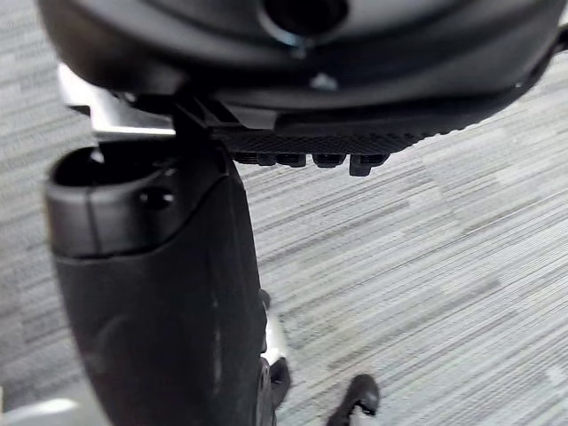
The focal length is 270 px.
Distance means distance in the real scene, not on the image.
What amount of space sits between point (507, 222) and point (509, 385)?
1.151 feet

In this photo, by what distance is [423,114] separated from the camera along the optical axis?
0.177ft

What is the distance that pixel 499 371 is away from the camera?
0.546 m

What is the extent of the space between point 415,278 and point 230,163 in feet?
2.023

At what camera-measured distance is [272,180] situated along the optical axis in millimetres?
650

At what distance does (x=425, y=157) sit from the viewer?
26.42 inches

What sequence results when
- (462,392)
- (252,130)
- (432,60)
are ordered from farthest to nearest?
(462,392)
(252,130)
(432,60)

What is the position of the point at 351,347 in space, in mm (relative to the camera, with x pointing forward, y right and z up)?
(556, 131, -266)

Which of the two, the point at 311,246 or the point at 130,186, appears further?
the point at 311,246

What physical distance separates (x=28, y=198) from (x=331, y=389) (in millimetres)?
808

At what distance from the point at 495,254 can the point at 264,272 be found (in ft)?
1.728

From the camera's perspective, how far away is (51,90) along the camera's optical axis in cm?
70.8

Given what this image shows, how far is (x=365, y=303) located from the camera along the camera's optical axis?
22.77 inches

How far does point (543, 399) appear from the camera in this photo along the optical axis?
0.531 meters

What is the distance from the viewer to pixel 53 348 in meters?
0.545

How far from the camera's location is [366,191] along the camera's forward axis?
0.645 m

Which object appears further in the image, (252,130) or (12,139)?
(12,139)

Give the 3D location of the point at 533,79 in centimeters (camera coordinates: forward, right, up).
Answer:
(5.3, 5.0, 2.9)

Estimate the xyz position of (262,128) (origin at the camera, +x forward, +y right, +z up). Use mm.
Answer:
(62, -6, 21)

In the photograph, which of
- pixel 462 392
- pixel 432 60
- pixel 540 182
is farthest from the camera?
pixel 540 182

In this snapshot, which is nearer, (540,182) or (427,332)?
(427,332)

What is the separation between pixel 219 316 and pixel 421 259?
2.062 feet

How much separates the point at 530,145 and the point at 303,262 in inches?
26.17
